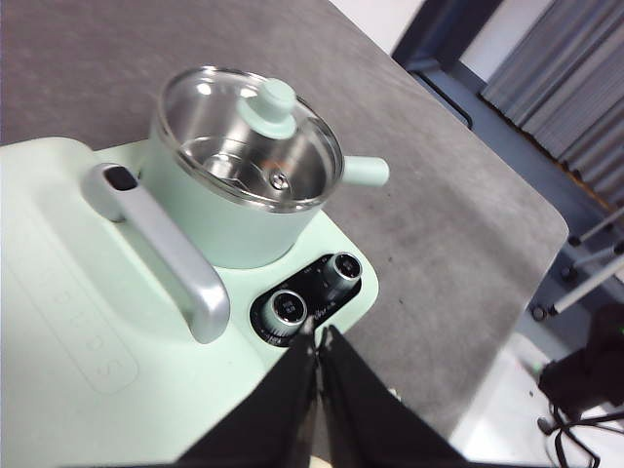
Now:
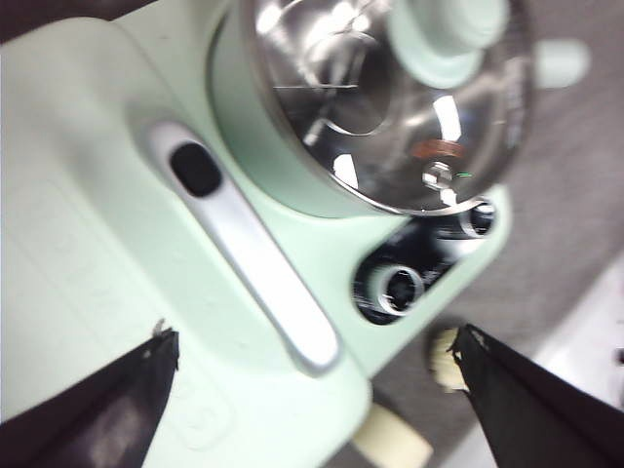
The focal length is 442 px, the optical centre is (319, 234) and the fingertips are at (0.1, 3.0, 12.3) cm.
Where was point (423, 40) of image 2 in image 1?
[261, 117]
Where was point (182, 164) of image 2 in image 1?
[112, 175]
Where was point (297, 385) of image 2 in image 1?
[198, 353]
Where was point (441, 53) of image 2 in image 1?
[272, 121]
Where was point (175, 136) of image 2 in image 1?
[109, 164]
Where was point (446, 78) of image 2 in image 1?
[279, 133]
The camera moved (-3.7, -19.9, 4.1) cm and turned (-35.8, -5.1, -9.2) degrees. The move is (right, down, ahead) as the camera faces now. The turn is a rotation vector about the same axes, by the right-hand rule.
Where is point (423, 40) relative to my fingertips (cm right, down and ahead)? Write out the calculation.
Match in image 1: (261, 117)
Lens distortion: small
Corrected for the turn = (261, 117) rotated by (35.8, 5.1, 9.2) degrees = (342, -311)
Shift in y = -311 - 40 = -351 px
Pixels from centre = -311 - 234 = -545 px
Depth = (focal length * move down - pixels from centre * move ahead) / shift = (442 * (-19.9) - (-545) * 4.1) / (-351) = (-8795.8 - (-2234.5)) / (-351) = -6561.3 / (-351) = 18.7 cm
Right of the camera = (x - centre x) * depth / focal length = (423 - 319) * 18.7 / 442 = 4.4 cm
Down from the camera = (y - centre y) * depth / focal length = (40 - 234) * 18.7 / 442 = -8.2 cm
From the fingertips = (right, down, depth) - fingertips = (4.4, -8.2, 18.7) - (0.1, 3.0, 12.3) = (4.3, -11.2, 6.4) cm
Would closing now pinch that exact spot? no
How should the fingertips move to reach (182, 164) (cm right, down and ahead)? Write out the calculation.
Match in image 1: (112, 175)
Lens distortion: small
Corrected for the turn = (112, 175) rotated by (35.8, 5.1, 9.2) degrees = (133, -219)
Shift in y = -219 - 164 = -383 px
Pixels from centre = -219 - 234 = -453 px
Depth = (focal length * move down - pixels from centre * move ahead) / shift = (442 * (-19.9) - (-453) * 4.1) / (-383) = (-8795.8 - (-1857.3)) / (-383) = -6938.5 / (-383) = 18.1 cm
Right of the camera = (x - centre x) * depth / focal length = (182 - 319) * 18.1 / 442 = -5.6 cm
Down from the camera = (y - centre y) * depth / focal length = (164 - 234) * 18.1 / 442 = -2.9 cm
From the fingertips = (right, down, depth) - fingertips = (-5.6, -2.9, 18.1) - (0.1, 3.0, 12.3) = (-5.7, -5.9, 5.8) cm
Would closing now pinch that exact spot? no
